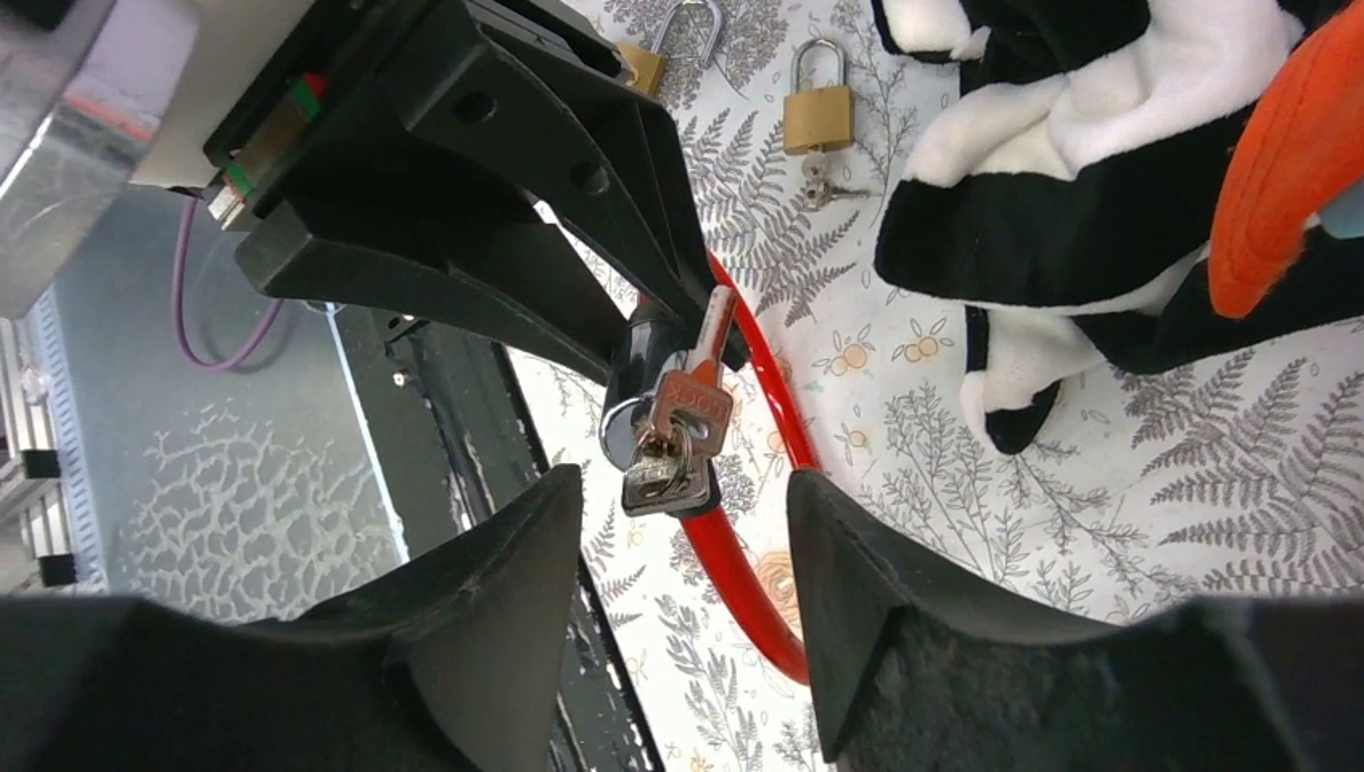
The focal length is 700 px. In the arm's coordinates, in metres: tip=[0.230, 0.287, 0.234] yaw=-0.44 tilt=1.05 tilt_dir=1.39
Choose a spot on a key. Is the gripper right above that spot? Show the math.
Key: at (694, 402)
Spot straight below the gripper: (684, 479)
Error right in the image ≈ 0.001 m
Error up in the image ≈ 0.017 m
Image right, in the arm's axes = (cos(yaw), sin(yaw)) = (cos(-0.44), sin(-0.44)) = (0.905, -0.426)
Image up, in the arm's axes = (-sin(yaw), cos(yaw)) = (0.426, 0.905)
Move = error right · image right + error up · image up = 0.001 · (0.905, -0.426) + 0.017 · (0.426, 0.905) = (0.008, 0.015) m
New position = tip + move = (0.230, 0.287) + (0.008, 0.015) = (0.238, 0.302) m
Distance to move = √(0.008² + 0.015²) = 0.017 m
Lined up (within 0.02 m)? 0.017 < 0.02, so yes
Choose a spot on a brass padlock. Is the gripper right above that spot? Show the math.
Brass padlock: at (816, 108)
Spot straight below the gripper: (684, 479)
Error right in the image ≈ -0.019 m (as if seen from straight overhead; perspective puts the point's pixel right of the landing spot)
Error up in the image ≈ 0.198 m
Image right, in the arm's axes = (cos(yaw), sin(yaw)) = (cos(-0.44), sin(-0.44)) = (0.905, -0.426)
Image up, in the arm's axes = (-sin(yaw), cos(yaw)) = (0.426, 0.905)
Move = error right · image right + error up · image up = -0.019 · (0.905, -0.426) + 0.198 · (0.426, 0.905) = (0.067, 0.187) m
New position = tip + move = (0.230, 0.287) + (0.067, 0.187) = (0.297, 0.474) m
Distance to move = √(0.067² + 0.187²) = 0.199 m
Lined up (within 0.02 m)? 0.199 ≥ 0.02, so no
